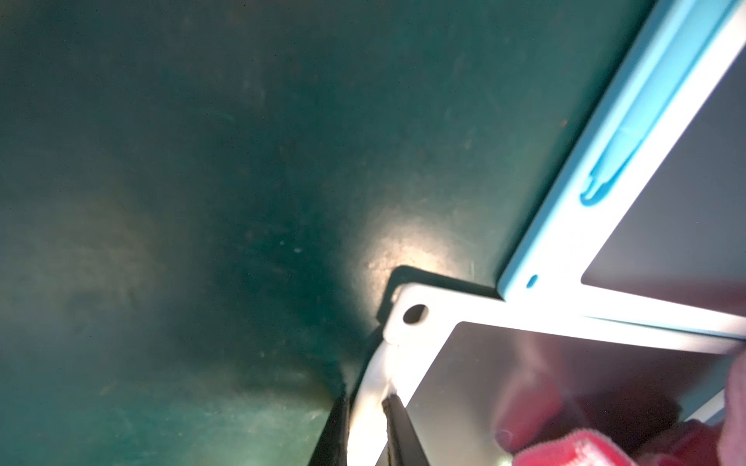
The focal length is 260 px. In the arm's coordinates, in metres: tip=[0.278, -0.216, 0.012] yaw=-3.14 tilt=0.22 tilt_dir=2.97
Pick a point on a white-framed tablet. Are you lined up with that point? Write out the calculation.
White-framed tablet: at (431, 313)
Where the gripper would land: (370, 382)
Gap right in the image ≈ 0.018 m
Gap up in the image ≈ 0.031 m
Image right, in the arm's axes = (cos(yaw), sin(yaw)) = (cos(-3.14), sin(-3.14)) = (-1.000, -0.002)
Image up, in the arm's axes = (-sin(yaw), cos(yaw)) = (0.002, -1.000)
Move = gap right · image right + gap up · image up = 0.018 · (-1.000, -0.002) + 0.031 · (0.002, -1.000) = (-0.018, -0.031) m
Goal = tip + move = (0.278, -0.216) + (-0.018, -0.031) = (0.260, -0.247) m
Length of the move = √((-0.018)² + (-0.031)²) = 0.036 m
Lined up (within 0.02 m)? 0.036 ≥ 0.02, so no
